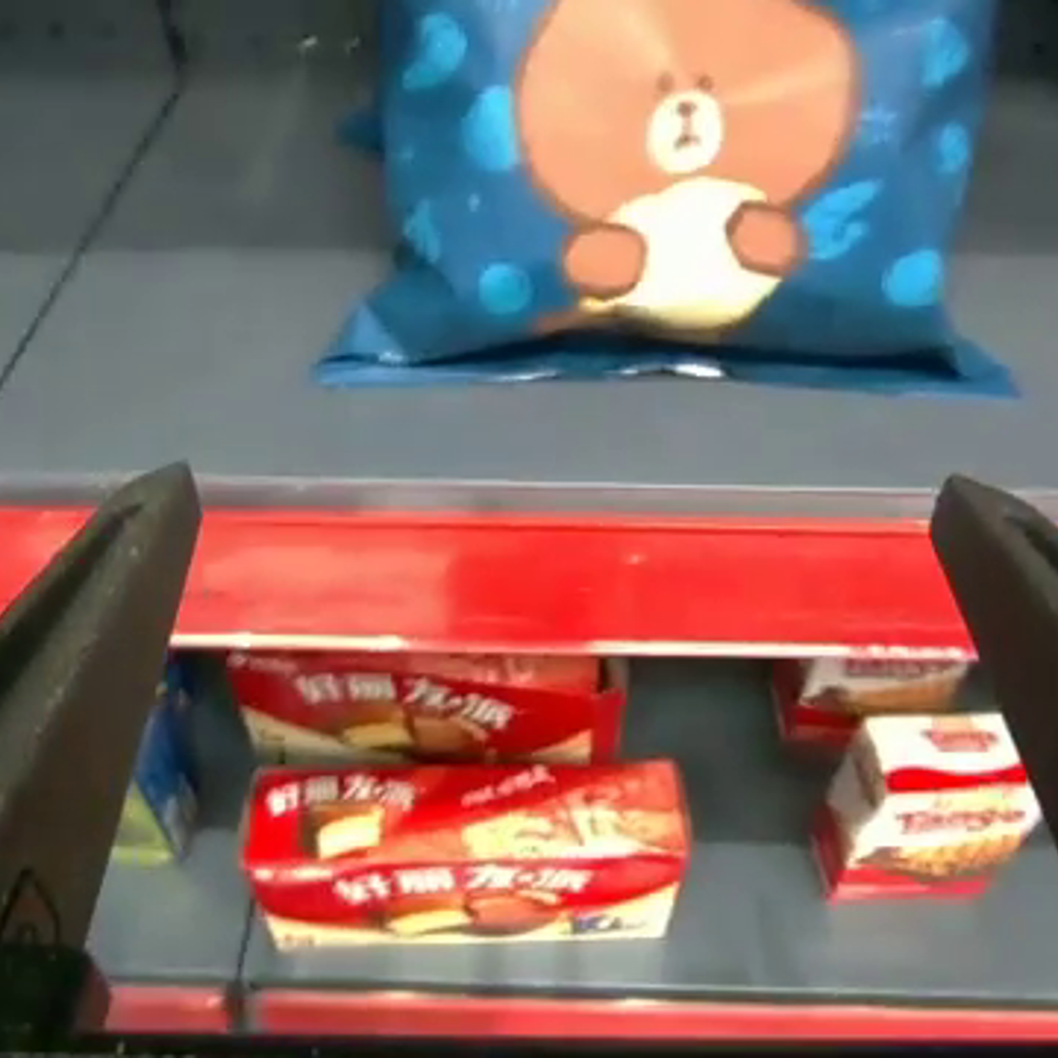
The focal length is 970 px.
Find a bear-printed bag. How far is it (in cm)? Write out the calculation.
Location: (680, 163)
Endpoints: (389, 196), (962, 196)
Size in pixels = 962 − 389 = 573 px
True size ≈ 17.7 cm
Depth = focal length × true size / size in pixels = 970 × 17.7 / 573 = 30.0 cm
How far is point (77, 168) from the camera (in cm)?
40.4
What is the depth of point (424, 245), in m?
0.29
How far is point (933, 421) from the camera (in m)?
0.29
